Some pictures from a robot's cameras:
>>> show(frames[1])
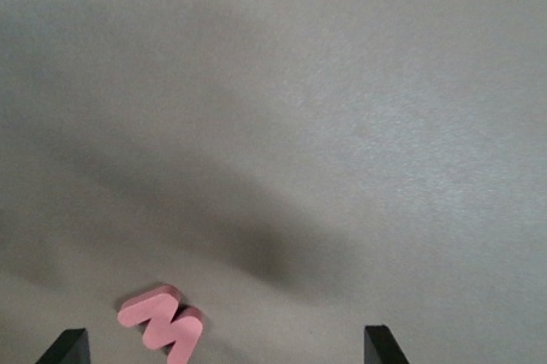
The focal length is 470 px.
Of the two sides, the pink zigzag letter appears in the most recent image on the left.
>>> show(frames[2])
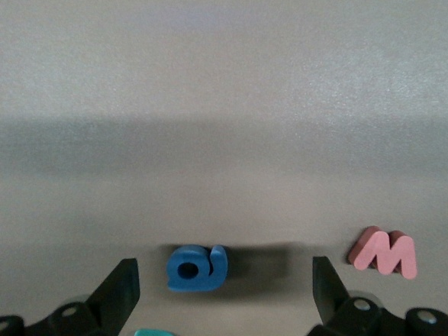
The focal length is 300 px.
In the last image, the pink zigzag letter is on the right.
